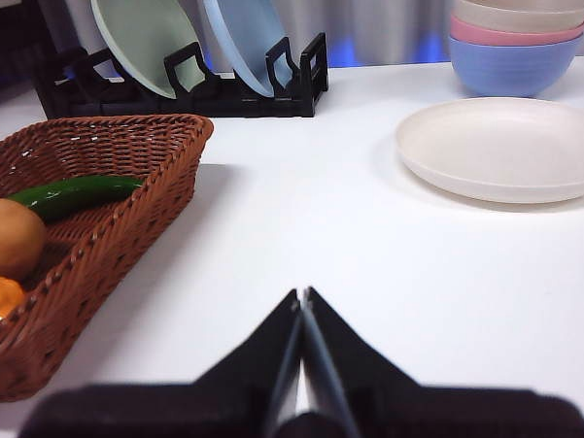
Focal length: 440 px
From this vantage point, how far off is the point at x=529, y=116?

about 18.3 inches

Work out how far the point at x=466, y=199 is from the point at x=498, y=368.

about 6.8 inches

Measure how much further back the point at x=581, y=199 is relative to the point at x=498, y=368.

about 4.7 inches

